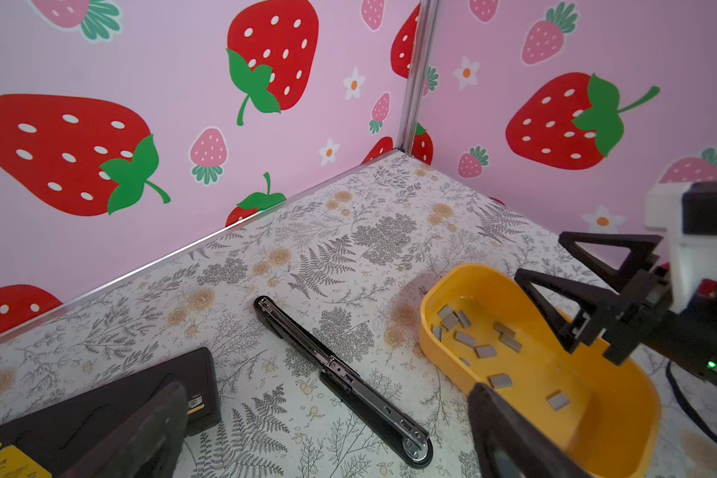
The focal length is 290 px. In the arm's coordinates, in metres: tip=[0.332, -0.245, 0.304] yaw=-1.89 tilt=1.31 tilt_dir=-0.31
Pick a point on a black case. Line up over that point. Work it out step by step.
Black case: pixel (99, 391)
Where the gripper would land: below the picture
Gap right in the picture ~ -0.282 m
Gap up in the picture ~ 0.109 m
Picture right, in the arm's axes = (cos(yaw), sin(yaw)) = (cos(-1.89), sin(-1.89)) = (-0.314, -0.949)
Picture up, in the arm's axes = (-sin(yaw), cos(yaw)) = (0.949, -0.314)
Move = gap right * picture right + gap up * picture up = -0.282 * (-0.314, -0.949) + 0.109 * (0.949, -0.314) = (0.192, 0.233) m
Goal = tip + move = (0.332, -0.245) + (0.192, 0.233) = (0.524, -0.012) m
Distance to move = sqrt(0.192**2 + 0.233**2) = 0.302 m
Already lined up (within 0.02 m)? 0.302 >= 0.02, so no
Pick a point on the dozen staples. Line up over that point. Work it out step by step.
Dozen staples: pixel (464, 339)
Where the gripper would land: below the picture
Gap right in the picture ~ 0.192 m
Gap up in the picture ~ 0.177 m
Picture right, in the arm's axes = (cos(yaw), sin(yaw)) = (cos(-1.89), sin(-1.89)) = (-0.314, -0.949)
Picture up, in the arm's axes = (-sin(yaw), cos(yaw)) = (0.949, -0.314)
Move = gap right * picture right + gap up * picture up = 0.192 * (-0.314, -0.949) + 0.177 * (0.949, -0.314) = (0.108, -0.238) m
Goal = tip + move = (0.332, -0.245) + (0.108, -0.238) = (0.440, -0.483) m
Distance to move = sqrt(0.108**2 + (-0.238)**2) = 0.261 m
Already lined up (within 0.02 m)? 0.261 >= 0.02, so no
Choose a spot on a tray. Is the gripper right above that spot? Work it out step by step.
Tray: pixel (527, 387)
Where the gripper would land: below the picture
Gap right in the picture ~ 0.256 m
Gap up in the picture ~ 0.117 m
Picture right, in the arm's axes = (cos(yaw), sin(yaw)) = (cos(-1.89), sin(-1.89)) = (-0.314, -0.949)
Picture up, in the arm's axes = (-sin(yaw), cos(yaw)) = (0.949, -0.314)
Move = gap right * picture right + gap up * picture up = 0.256 * (-0.314, -0.949) + 0.117 * (0.949, -0.314) = (0.031, -0.280) m
Goal = tip + move = (0.332, -0.245) + (0.031, -0.280) = (0.363, -0.525) m
Distance to move = sqrt(0.031**2 + (-0.280)**2) = 0.282 m
Lined up (within 0.02 m)? 0.282 >= 0.02, so no
